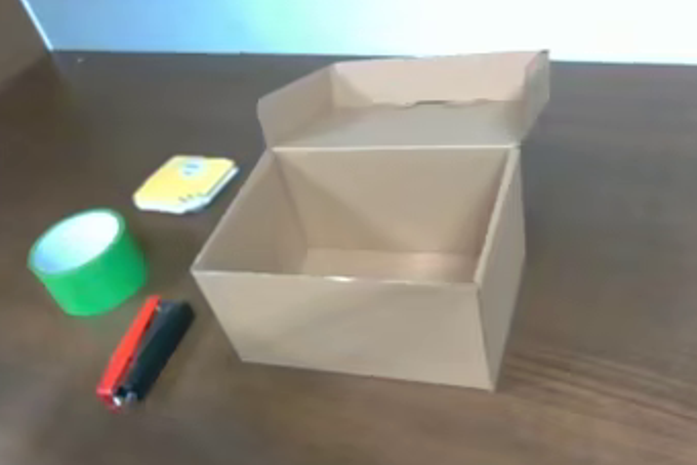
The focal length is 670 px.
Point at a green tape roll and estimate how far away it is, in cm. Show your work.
Location: (95, 289)
Edges: (49, 289), (129, 236)
Size in pixels = sqrt((129 - 49)^2 + (289 - 236)^2) = 96 px
Actual size: about 8.1 cm
Distance = focal length * actual size / size in pixels = 670 * 8.1 / 96 = 56.5 cm
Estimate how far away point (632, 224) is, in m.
0.52
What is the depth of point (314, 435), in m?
0.45
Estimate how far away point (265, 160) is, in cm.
51.6
